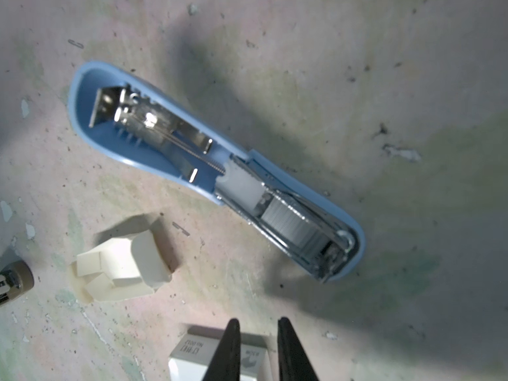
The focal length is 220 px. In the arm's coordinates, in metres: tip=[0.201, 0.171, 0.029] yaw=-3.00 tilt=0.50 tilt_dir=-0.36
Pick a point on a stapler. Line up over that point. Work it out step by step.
Stapler: at (215, 171)
Where the gripper would land: (269, 303)
Error right in the image ~ -0.020 m
Error up in the image ~ 0.061 m
Image right, in the arm's axes = (cos(yaw), sin(yaw)) = (cos(-3.00), sin(-3.00)) = (-0.990, -0.141)
Image up, in the arm's axes = (-sin(yaw), cos(yaw)) = (0.141, -0.990)
Move = error right * image right + error up * image up = -0.020 * (-0.990, -0.141) + 0.061 * (0.141, -0.990) = (0.028, -0.058) m
Target = tip + move = (0.201, 0.171) + (0.028, -0.058) = (0.229, 0.113) m
Distance to move = sqrt(0.028**2 + (-0.058)**2) = 0.064 m
Already lined up (within 0.02 m)? 0.064 >= 0.02, so no
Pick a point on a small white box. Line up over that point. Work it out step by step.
Small white box: at (192, 371)
Where the gripper would land: (269, 303)
Error right in the image ~ -0.036 m
Error up in the image ~ -0.037 m
Image right, in the arm's axes = (cos(yaw), sin(yaw)) = (cos(-3.00), sin(-3.00)) = (-0.990, -0.141)
Image up, in the arm's axes = (-sin(yaw), cos(yaw)) = (0.141, -0.990)
Move = error right * image right + error up * image up = -0.036 * (-0.990, -0.141) + (-0.037) * (0.141, -0.990) = (0.030, 0.042) m
Target = tip + move = (0.201, 0.171) + (0.030, 0.042) = (0.231, 0.213) m
Distance to move = sqrt(0.030**2 + 0.042**2) = 0.052 m
Already lined up (within 0.02 m)? 0.052 >= 0.02, so no
